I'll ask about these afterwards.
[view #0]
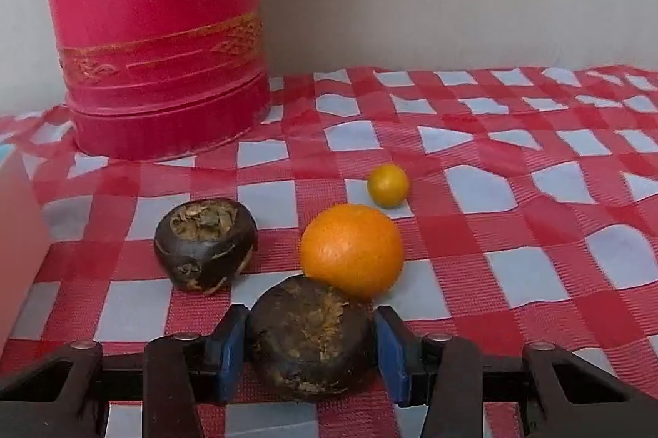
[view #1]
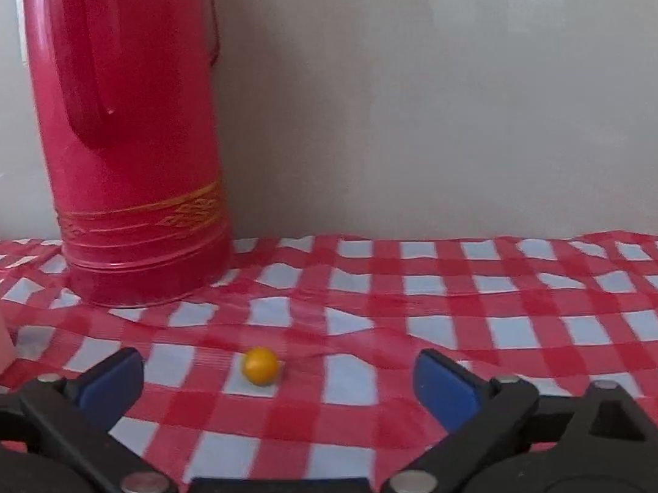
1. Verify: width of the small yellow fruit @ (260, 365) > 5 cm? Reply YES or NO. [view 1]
NO.
